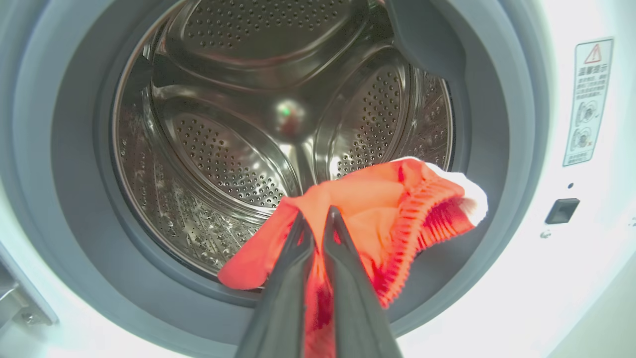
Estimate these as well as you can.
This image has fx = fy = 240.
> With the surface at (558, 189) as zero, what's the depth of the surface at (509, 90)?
-3.7 centimeters
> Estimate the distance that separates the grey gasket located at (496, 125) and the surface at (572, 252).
14.0 centimeters
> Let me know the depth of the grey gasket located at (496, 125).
12.8 centimeters
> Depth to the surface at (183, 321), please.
21.4 centimeters
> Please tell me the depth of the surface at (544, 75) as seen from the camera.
11.1 centimeters
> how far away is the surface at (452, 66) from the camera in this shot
12.0 centimeters
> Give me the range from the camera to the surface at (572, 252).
17.5 centimeters
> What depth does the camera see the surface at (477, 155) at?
15.1 centimeters
